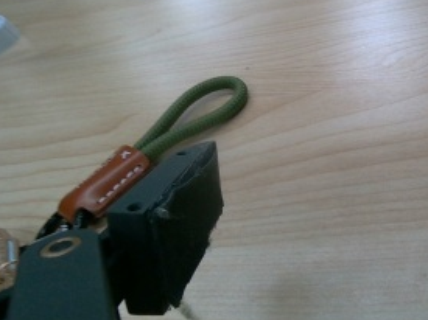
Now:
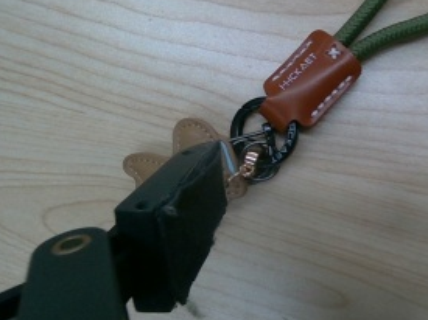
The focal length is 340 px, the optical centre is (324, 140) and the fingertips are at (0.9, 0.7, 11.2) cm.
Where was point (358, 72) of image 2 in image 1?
[146, 163]
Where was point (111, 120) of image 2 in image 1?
out of view
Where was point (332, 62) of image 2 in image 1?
[122, 161]
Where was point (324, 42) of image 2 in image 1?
[121, 151]
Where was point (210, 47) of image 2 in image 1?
[45, 186]
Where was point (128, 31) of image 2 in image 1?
out of view
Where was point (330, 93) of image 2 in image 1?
[119, 182]
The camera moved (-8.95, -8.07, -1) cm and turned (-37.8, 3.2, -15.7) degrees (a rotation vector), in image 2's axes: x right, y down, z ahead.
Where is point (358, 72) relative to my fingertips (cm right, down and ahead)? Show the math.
Match in image 1: (146, 163)
Lens distortion: small
With the camera's turn undone = (146, 163) rotated by (37.8, -3.2, 15.7) degrees = (106, -166)
Parallax in x = 106 - 358 = -252 px
Pixels from centre = 106 - 324 = -218 px
Depth = (focal length * move right - pixels from centre * move ahead) / parallax = (340 * (-8.95) - (-218) * (-1)) / (-252) = (-3043 - 218) / (-252) = -3261 / (-252) = 12.9 cm
Right of the camera = (x - centre x) * depth / focal length = (358 - 324) * 12.9 / 340 = 1.3 cm
Down from the camera = (y - centre y) * depth / focal length = (72 - 140) * 12.9 / 340 = -2.6 cm
Offset = (right, down, depth) - fingertips = (1.3, -2.6, 12.9) - (0.9, 0.7, 11.2) = (0.4, -3.3, 1.7) cm
Would the fingertips close on that exact spot? no
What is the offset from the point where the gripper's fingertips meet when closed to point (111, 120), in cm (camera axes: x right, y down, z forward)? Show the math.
Match in image 1: out of view, so can't triangulate
Depth ≈ 13.7 cm
Right of the camera = (x - centre x) * depth / focal length = (111 - 324) * 13.7 / 340 = -8.6 cm
Down from the camera = (y - centre y) * depth / focal length = (120 - 140) * 13.7 / 340 = -0.8 cm
Offset = (right, down, depth) - fingertips = (-8.6, -0.8, 13.7) - (0.9, 0.7, 11.2) = (-9.5, -1.5, 2.5) cm
Would the fingertips close on that exact spot? no
